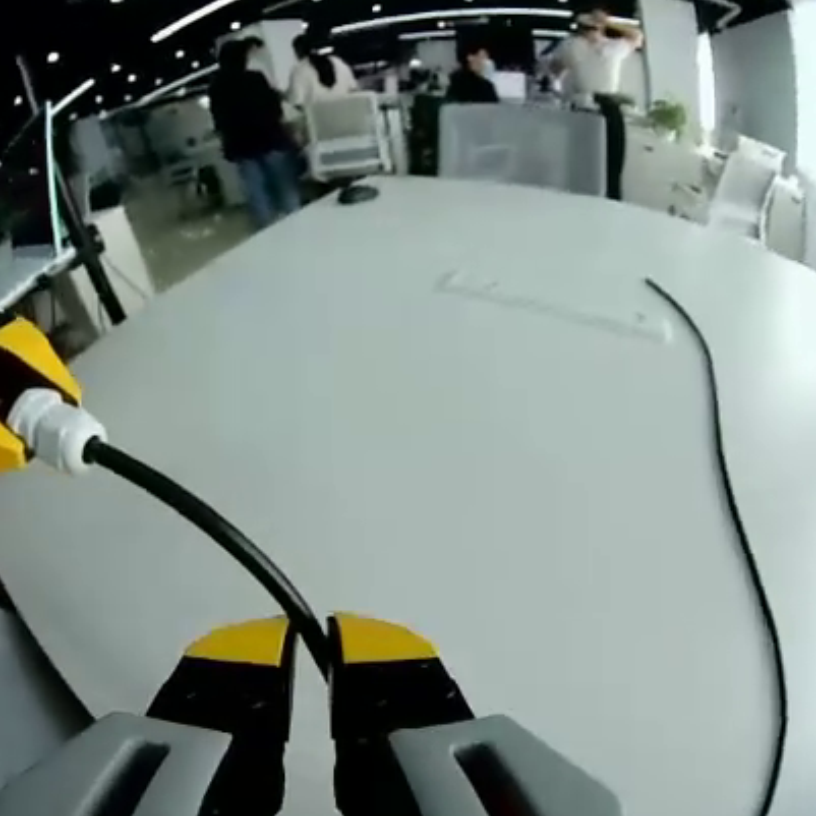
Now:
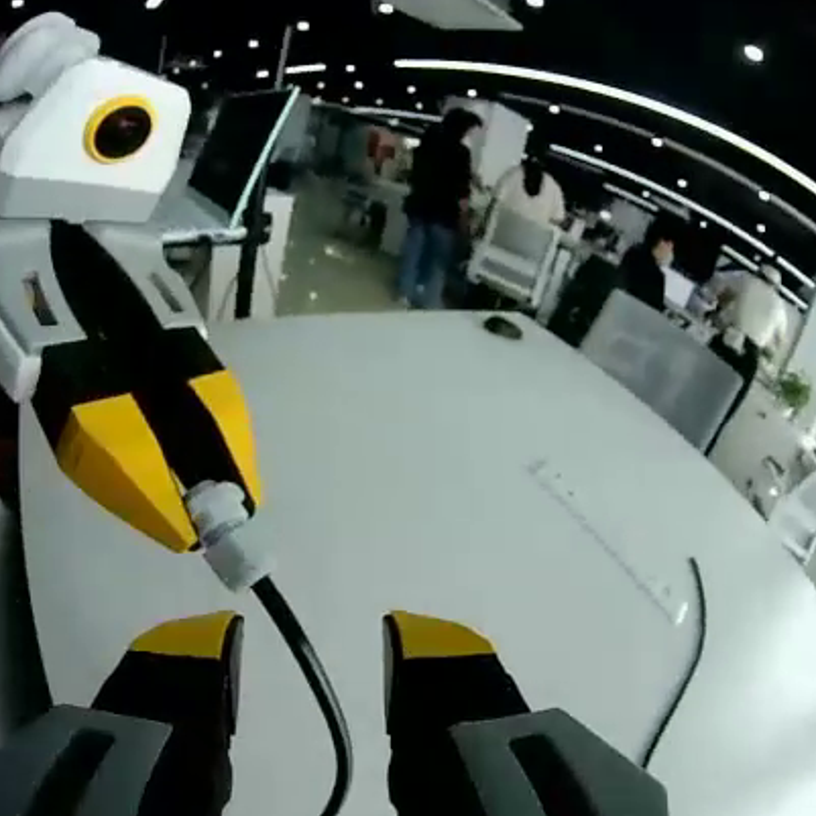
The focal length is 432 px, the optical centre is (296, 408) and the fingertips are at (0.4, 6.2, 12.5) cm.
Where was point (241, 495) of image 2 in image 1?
[55, 395]
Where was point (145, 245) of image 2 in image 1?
out of view
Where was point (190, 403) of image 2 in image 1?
out of view
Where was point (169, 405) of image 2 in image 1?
out of view
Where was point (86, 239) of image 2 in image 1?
out of view
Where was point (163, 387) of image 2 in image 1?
out of view
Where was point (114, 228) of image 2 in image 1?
out of view
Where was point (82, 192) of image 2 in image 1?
out of view
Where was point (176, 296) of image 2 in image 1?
out of view
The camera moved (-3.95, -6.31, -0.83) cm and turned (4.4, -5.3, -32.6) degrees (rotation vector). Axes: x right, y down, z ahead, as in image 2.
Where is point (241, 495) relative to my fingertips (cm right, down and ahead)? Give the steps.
In image 1: (55, 395)
Lens distortion: too large to triangulate
Depth ≈ 13.1 cm
Right of the camera = (x − centre x) × depth ÷ focal length = (241 − 296) × 13.1 ÷ 432 = -1.7 cm
Down from the camera = (y − centre y) × depth ÷ focal length = (495 − 408) × 13.1 ÷ 432 = 2.6 cm
From the fingertips = (right, down, depth) − fingertips = (-1.7, 2.6, 13.1) − (0.4, 6.2, 12.5) = (-2.1, -3.6, 0.6) cm
Between the fingers? no
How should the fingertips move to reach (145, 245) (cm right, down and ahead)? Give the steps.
In image 1: out of view, so can't triangulate
Depth ≈ 17.3 cm
Right of the camera ≈ -6.7 cm
Down from the camera ≈ -7.2 cm
From the fingertips = (right, down, depth) − fingertips = (-6.7, -7.2, 17.3) − (0.4, 6.2, 12.5) = (-7.1, -13.4, 4.8) cm
Between the fingers? no
